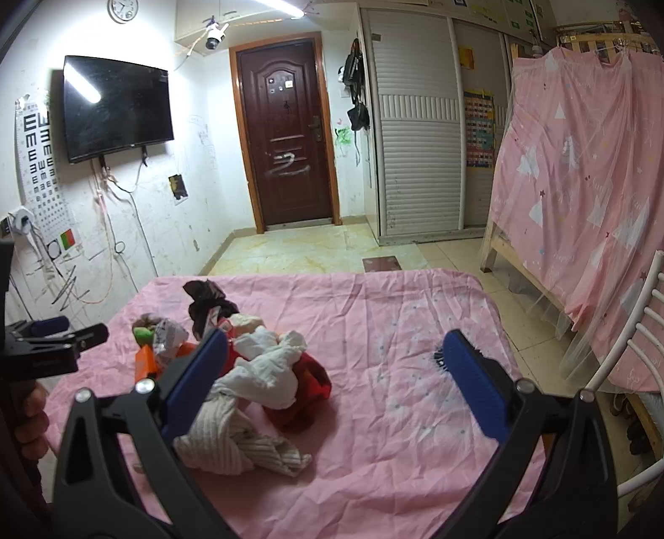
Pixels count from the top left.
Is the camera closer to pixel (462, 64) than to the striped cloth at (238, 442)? No.
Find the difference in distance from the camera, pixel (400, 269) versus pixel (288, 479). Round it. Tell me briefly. The extra depth of pixel (400, 269) over pixel (288, 479) is 1.7 m.
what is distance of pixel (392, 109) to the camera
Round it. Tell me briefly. Pixel (392, 109) sits 1.6 m from the camera.
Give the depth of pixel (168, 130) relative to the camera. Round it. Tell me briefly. Seen from the camera, pixel (168, 130) lies at a depth of 1.3 m.
